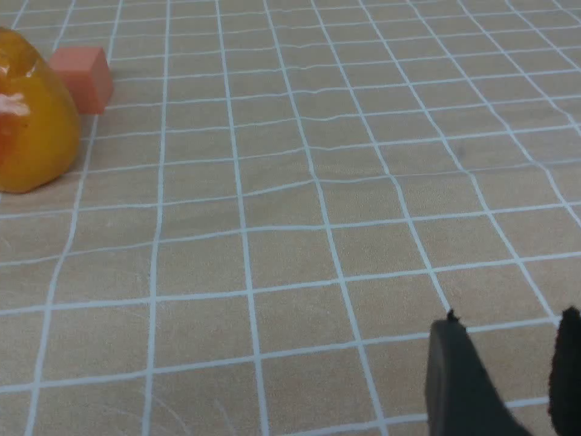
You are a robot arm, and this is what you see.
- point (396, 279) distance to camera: 27.8 cm
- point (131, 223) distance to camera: 31.4 cm
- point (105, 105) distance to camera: 41.0 cm
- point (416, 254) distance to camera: 29.1 cm
